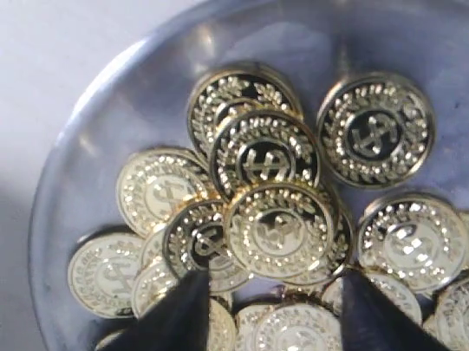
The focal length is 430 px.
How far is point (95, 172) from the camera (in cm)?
13.5
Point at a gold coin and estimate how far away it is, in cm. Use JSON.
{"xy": [376, 123], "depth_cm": 12.4}
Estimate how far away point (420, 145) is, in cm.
12.5
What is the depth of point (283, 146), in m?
0.127
